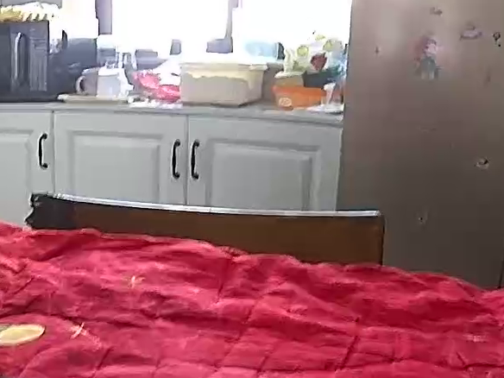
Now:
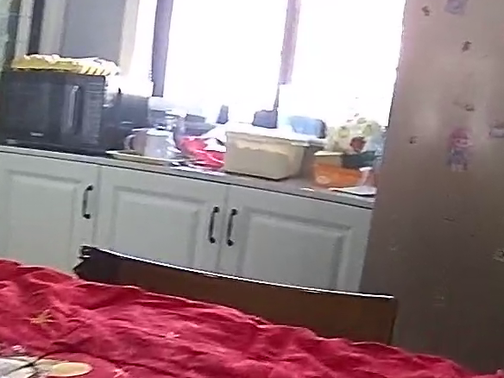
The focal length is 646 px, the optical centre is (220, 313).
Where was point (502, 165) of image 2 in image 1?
[476, 69]
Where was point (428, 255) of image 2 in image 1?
[406, 169]
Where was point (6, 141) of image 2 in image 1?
out of view
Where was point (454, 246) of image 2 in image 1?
[432, 157]
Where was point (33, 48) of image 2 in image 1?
out of view
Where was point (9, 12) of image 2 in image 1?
out of view
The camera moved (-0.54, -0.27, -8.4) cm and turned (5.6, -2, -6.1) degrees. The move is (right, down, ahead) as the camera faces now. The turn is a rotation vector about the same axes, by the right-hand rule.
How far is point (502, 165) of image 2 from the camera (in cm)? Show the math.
Match in image 1: (476, 69)
Lens distortion: too large to triangulate
Depth by eye ≈ 130.6 cm
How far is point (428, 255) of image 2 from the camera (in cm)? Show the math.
Match in image 1: (406, 169)
Lens distortion: too large to triangulate
Depth by eye ≈ 141.6 cm
